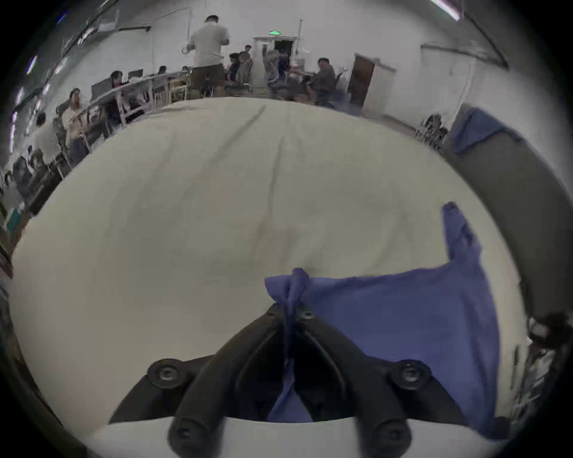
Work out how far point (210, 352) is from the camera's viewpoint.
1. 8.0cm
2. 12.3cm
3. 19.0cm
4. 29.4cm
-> 2
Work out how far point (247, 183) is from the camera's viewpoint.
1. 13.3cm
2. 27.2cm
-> 2
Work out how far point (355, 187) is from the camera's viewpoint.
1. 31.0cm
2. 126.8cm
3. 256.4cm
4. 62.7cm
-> 1
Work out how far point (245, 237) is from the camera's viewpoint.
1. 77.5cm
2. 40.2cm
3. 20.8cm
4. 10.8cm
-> 3
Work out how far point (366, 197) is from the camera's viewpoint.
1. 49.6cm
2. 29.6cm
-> 2
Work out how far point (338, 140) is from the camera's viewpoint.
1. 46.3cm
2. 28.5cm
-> 1
